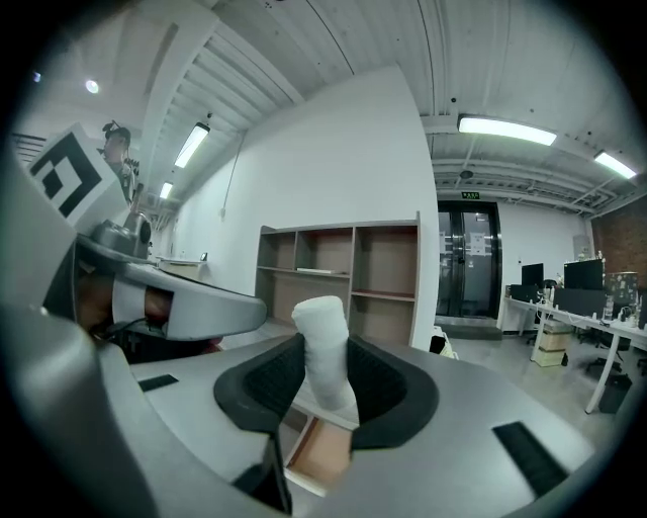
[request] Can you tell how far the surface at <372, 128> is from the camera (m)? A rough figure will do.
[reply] 0.76
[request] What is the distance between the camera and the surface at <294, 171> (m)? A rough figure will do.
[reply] 1.01
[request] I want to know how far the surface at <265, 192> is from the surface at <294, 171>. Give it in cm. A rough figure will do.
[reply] 32
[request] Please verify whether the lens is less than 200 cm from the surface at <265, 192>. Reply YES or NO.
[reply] YES.
